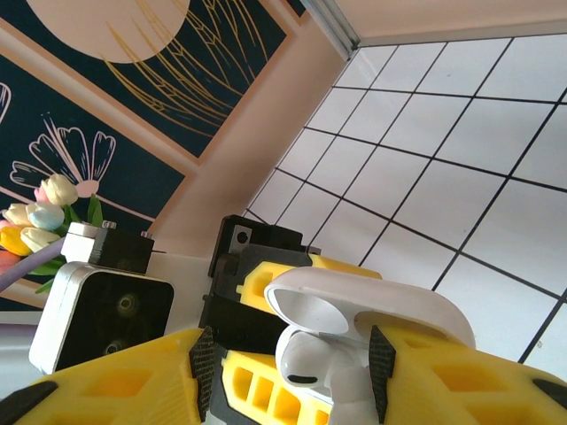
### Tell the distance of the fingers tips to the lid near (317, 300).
Roughly 1.5 centimetres.

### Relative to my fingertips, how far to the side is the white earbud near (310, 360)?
Right by 0.6 centimetres.

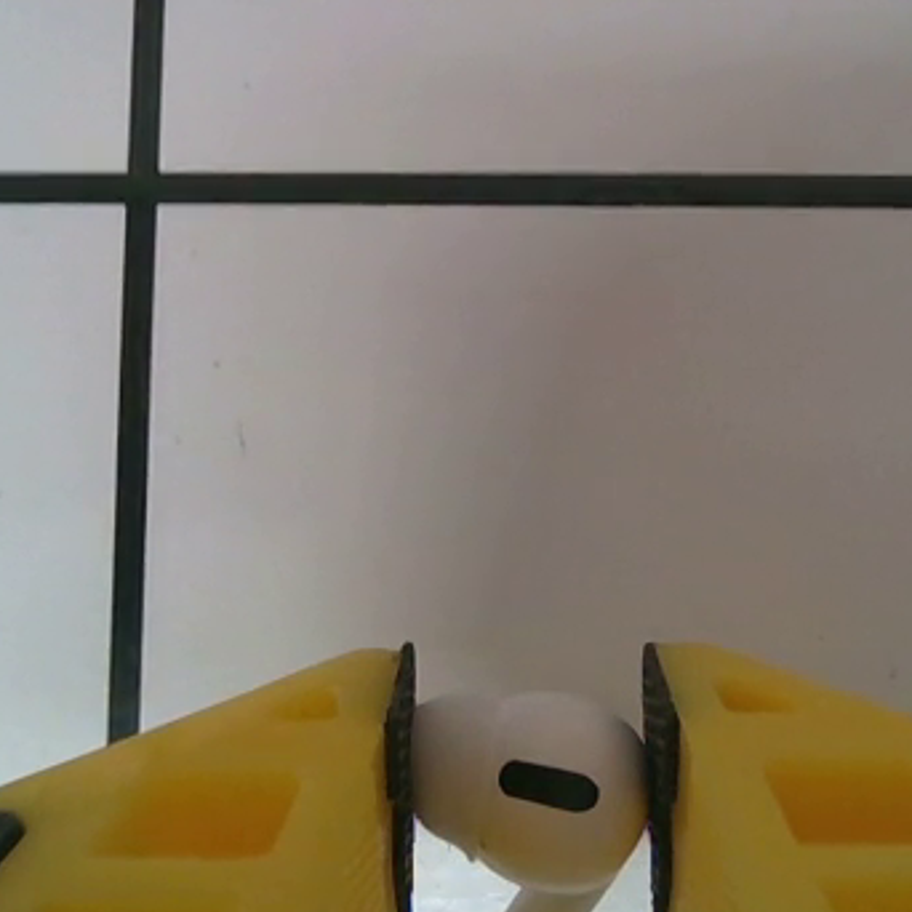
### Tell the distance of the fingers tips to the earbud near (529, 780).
Roughly 0.6 centimetres.

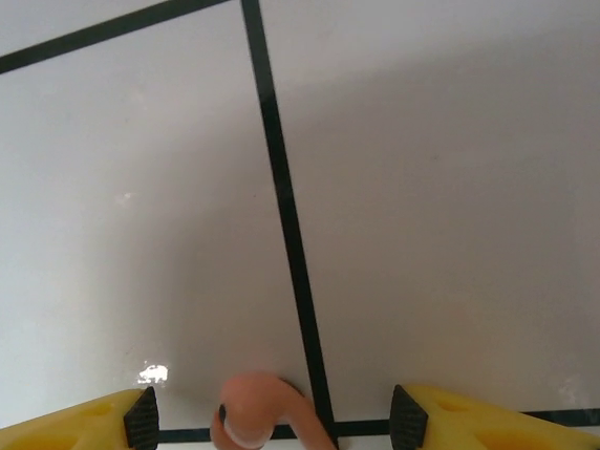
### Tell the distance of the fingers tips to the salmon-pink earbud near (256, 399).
Roughly 0.4 centimetres.

